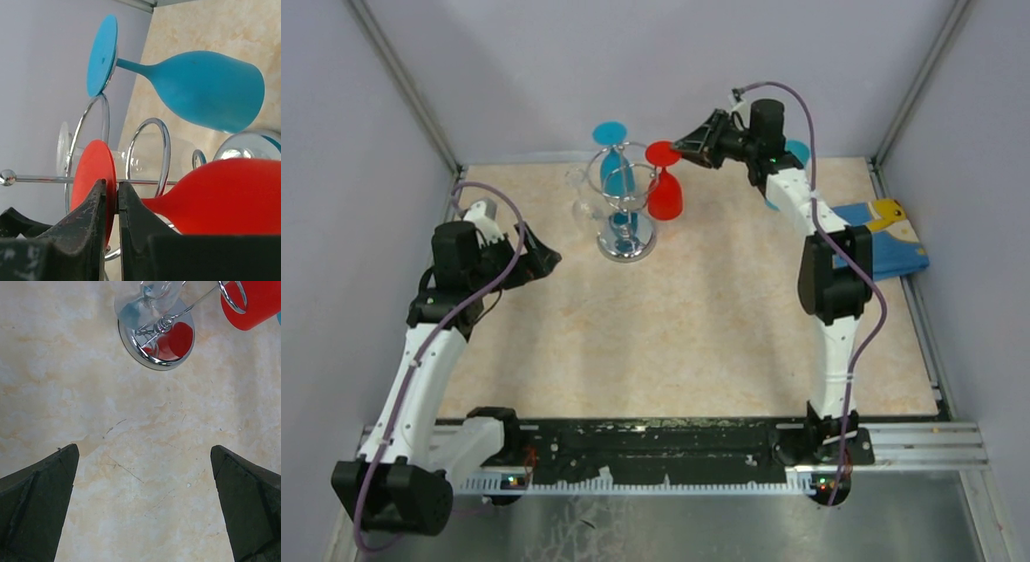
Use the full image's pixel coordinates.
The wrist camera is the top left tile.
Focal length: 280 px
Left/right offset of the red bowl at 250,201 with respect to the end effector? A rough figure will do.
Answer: right: 8 centimeters
